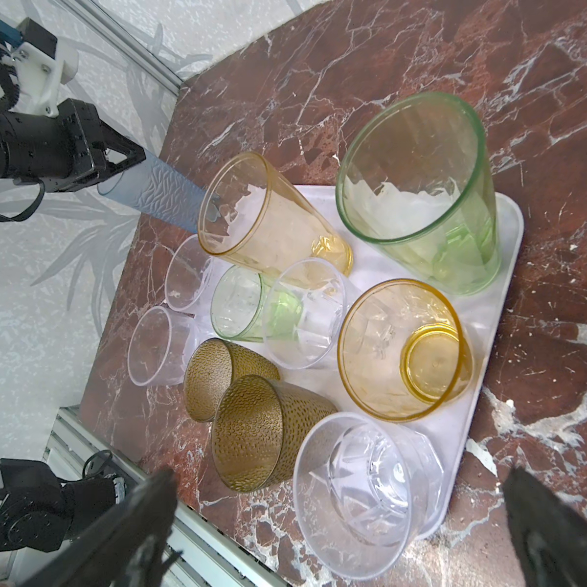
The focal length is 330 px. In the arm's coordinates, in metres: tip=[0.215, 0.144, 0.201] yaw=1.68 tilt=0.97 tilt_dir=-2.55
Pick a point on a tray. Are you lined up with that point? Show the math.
Tray: at (444, 424)
Spot straight below the gripper: (484, 450)
Offset right in the picture ≈ -0.026 m
Offset up in the picture ≈ 0.017 m
Picture right, in the arm's axes = (cos(yaw), sin(yaw)) = (cos(1.68), sin(1.68)) = (-0.109, 0.994)
Picture up, in the arm's axes = (-sin(yaw), cos(yaw)) = (-0.994, -0.109)
Move = offset right × picture right + offset up × picture up = -0.026 × (-0.109, 0.994) + 0.017 × (-0.994, -0.109) = (-0.014, -0.028) m
New position = tip + move = (0.215, 0.144) + (-0.014, -0.028) = (0.201, 0.116) m
Distance to move = √((-0.014)² + (-0.028)²) = 0.031 m
Lined up (within 0.02 m)? 0.031 ≥ 0.02, so no
